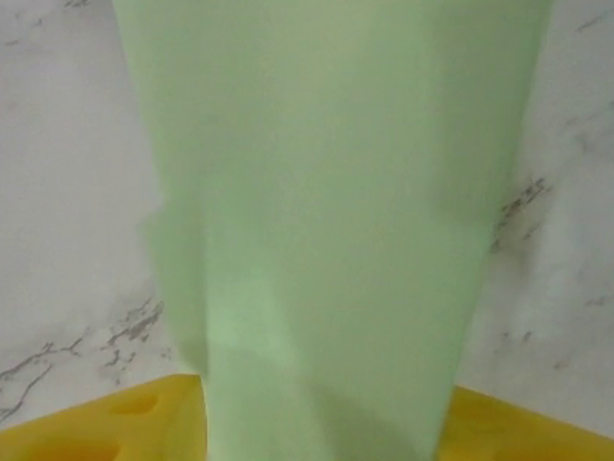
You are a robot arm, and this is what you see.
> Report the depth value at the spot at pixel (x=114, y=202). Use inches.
4.9 inches
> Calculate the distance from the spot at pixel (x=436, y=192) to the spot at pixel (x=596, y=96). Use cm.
5.8 centimetres
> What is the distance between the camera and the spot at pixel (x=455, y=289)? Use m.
0.078 metres
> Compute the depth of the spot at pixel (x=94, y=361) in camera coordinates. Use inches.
4.5 inches
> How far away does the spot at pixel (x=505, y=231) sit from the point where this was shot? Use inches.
4.3 inches
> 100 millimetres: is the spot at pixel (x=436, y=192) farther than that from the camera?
Nope
